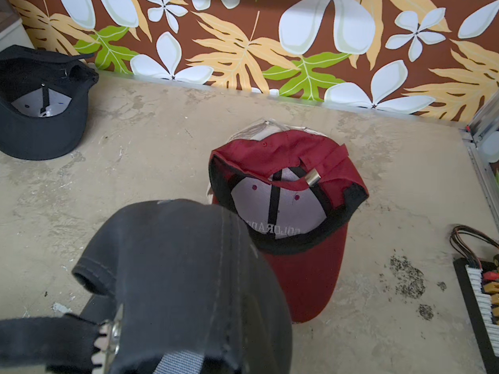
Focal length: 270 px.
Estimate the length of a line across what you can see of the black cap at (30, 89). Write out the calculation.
Actual size ≈ 21.1 cm
Opposite edges: (20, 158), (36, 49)
Size in the image = √((36 - 20)² + (158 - 49)²) = 110 px
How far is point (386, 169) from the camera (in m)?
0.509
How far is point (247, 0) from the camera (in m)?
0.530
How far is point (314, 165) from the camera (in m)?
0.373
